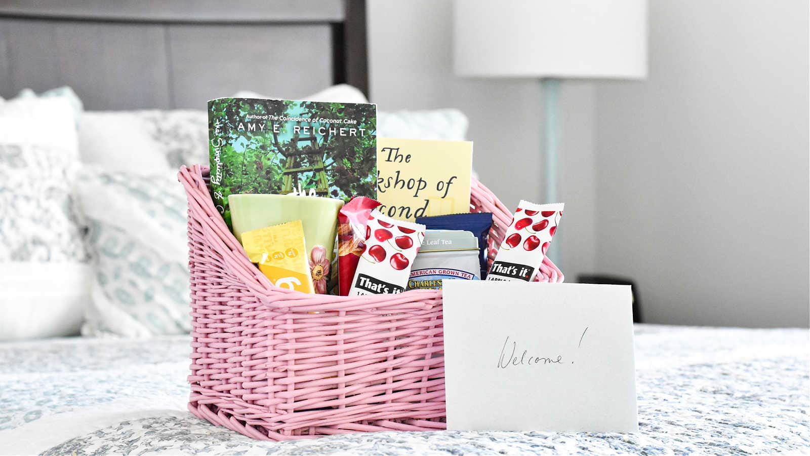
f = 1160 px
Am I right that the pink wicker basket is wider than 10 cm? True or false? true
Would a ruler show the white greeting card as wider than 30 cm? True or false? false
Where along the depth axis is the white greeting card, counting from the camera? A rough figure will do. 96 cm
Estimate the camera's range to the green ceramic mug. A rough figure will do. 98 cm
